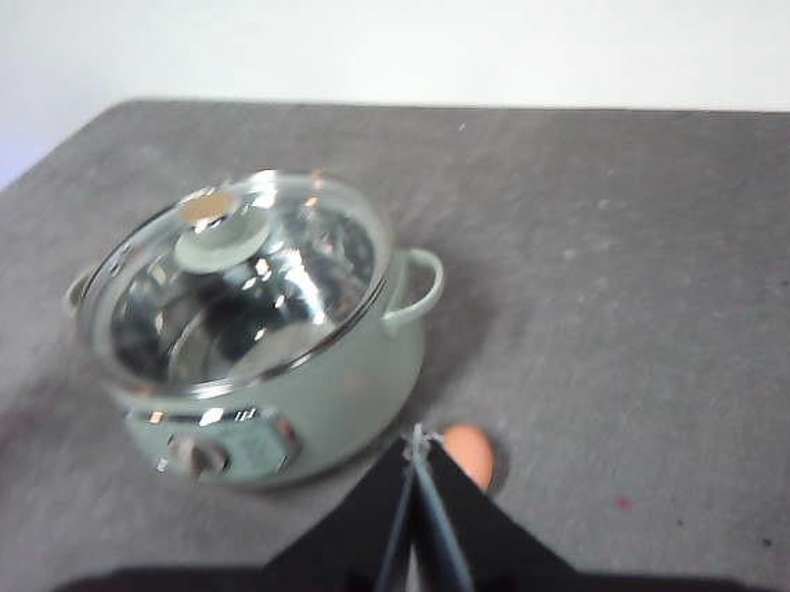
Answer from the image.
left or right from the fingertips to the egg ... right
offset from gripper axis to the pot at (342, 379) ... left 5.3 centimeters, down 11.0 centimeters
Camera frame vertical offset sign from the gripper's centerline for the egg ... down
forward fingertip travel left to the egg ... 26.2 centimeters
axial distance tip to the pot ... 26.3 centimeters
